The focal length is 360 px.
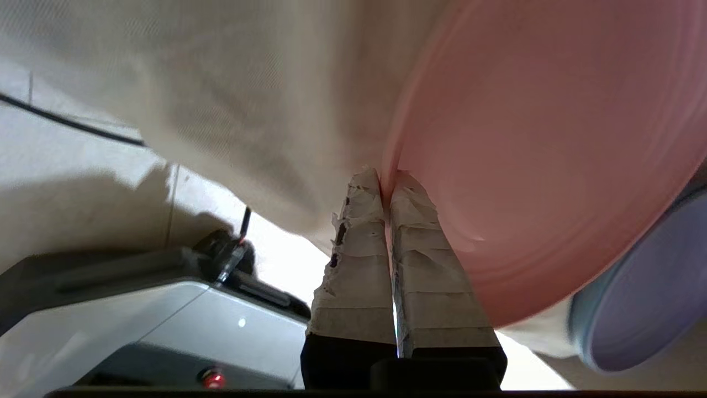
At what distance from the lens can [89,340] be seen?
1.215ft

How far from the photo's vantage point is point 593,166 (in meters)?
0.208

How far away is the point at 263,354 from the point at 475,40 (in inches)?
18.20

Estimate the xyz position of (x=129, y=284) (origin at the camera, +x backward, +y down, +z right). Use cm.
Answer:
(-37.9, 8.5, -24.1)

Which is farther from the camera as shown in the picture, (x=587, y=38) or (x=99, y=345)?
(x=99, y=345)

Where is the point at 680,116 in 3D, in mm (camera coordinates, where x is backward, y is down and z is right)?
(-190, -47, 173)

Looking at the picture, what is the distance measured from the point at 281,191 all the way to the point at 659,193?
207mm

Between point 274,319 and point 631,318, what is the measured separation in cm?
40.1

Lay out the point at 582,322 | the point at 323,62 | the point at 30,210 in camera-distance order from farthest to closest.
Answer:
the point at 30,210 → the point at 582,322 → the point at 323,62

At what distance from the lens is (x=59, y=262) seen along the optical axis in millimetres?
479

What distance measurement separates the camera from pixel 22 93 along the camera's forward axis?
0.450 meters

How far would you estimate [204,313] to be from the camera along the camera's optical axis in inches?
16.41

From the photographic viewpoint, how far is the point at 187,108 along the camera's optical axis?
12.9cm

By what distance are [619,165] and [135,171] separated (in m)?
0.595

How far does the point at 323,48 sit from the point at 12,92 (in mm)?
529

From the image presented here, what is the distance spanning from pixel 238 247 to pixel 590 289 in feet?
1.221

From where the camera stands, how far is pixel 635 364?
0.358m

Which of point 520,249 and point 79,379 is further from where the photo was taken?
point 79,379

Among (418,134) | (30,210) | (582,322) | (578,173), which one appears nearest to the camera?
(418,134)

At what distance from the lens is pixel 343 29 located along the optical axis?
0.428 ft

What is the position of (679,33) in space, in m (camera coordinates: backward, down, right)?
(-0.175, -0.084, 0.158)

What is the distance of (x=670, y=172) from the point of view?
0.645ft
